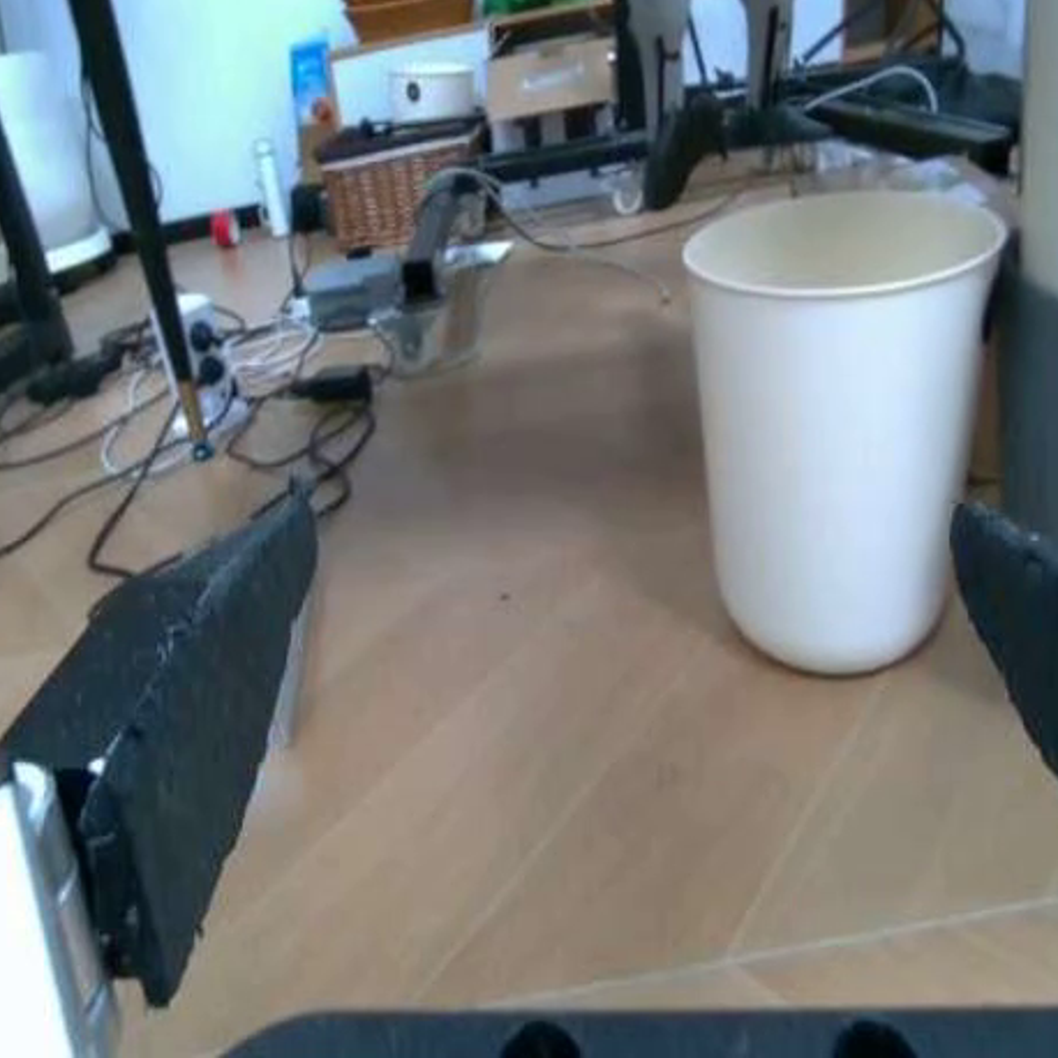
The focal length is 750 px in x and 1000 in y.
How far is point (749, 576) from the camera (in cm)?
59.0
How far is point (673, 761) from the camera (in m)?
0.566
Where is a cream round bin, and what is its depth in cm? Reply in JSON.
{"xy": [835, 306], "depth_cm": 47.1}
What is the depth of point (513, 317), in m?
1.412
